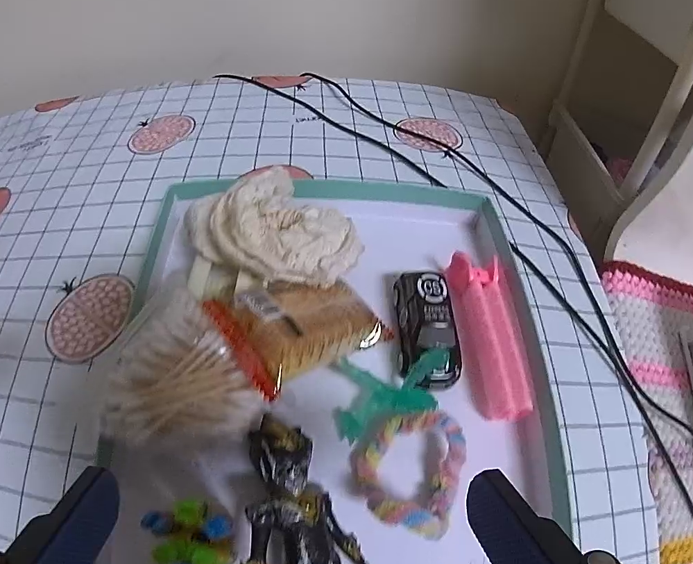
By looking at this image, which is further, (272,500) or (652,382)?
(652,382)

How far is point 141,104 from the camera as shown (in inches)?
16.23

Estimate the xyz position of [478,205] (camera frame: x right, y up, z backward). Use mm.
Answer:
(98, 59, -305)

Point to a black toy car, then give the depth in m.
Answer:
(427, 328), 0.226 m

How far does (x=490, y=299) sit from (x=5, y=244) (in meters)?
0.376

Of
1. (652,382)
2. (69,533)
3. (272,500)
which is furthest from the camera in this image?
(652,382)

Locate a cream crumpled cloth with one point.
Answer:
(275, 235)

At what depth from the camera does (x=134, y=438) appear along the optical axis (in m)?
0.158

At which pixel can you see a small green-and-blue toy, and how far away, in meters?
[189,540], 0.138 meters

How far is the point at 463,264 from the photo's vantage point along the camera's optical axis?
0.852 feet

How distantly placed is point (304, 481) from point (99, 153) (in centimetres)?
35.9

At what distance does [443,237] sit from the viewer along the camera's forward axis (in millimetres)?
308

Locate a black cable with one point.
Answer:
(512, 204)

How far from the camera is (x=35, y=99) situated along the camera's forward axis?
1.464 feet

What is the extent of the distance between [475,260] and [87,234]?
0.292 m

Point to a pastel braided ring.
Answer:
(411, 470)

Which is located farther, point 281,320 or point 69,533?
point 281,320

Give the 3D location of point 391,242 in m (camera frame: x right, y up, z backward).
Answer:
(0.032, 0.028, -0.299)

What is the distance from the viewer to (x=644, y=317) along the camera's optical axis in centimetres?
29.9

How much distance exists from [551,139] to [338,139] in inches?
13.40

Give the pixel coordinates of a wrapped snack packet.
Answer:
(309, 328)

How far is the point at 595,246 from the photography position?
422 mm

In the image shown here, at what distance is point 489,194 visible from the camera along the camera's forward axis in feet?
1.157
